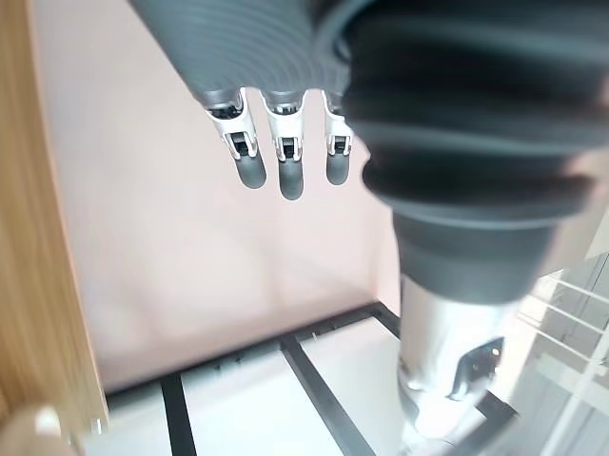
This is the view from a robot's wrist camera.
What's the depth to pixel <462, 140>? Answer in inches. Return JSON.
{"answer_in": 1.7}
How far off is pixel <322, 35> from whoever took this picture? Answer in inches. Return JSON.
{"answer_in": 1.9}
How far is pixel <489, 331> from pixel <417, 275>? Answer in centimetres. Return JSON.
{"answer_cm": 2.0}
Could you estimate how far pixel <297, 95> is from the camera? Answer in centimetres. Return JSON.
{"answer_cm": 9.0}
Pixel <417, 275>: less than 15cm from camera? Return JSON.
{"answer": true}
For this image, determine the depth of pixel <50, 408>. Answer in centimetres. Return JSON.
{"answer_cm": 28.4}
